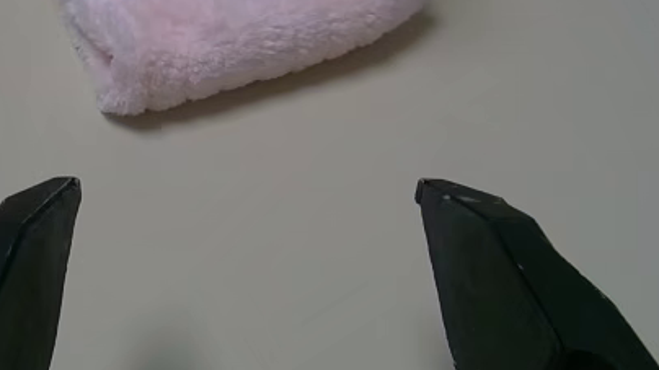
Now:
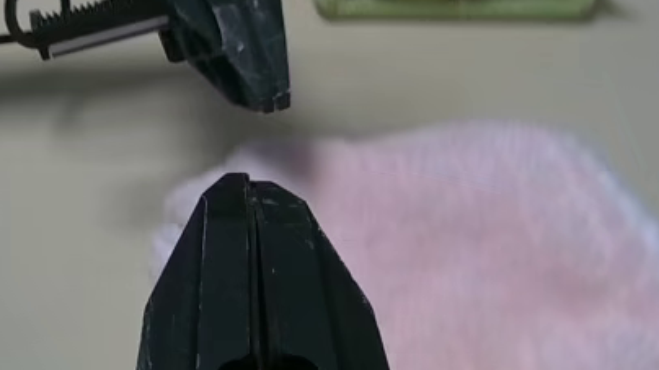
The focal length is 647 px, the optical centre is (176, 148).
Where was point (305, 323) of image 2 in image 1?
on the gripper
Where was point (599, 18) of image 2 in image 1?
out of view
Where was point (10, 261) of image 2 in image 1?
out of view
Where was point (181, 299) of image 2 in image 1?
on the gripper
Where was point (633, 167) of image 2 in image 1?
out of view
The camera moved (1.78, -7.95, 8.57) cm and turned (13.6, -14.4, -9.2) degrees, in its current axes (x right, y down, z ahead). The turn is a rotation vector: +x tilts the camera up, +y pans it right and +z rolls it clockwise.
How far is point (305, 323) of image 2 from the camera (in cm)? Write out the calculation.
Match in image 1: it moves with the camera, so can't triangulate
Depth by eye ≈ 8.3 cm
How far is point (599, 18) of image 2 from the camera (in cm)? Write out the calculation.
Match in image 1: out of view, so can't triangulate
Depth by eye ≈ 37.4 cm
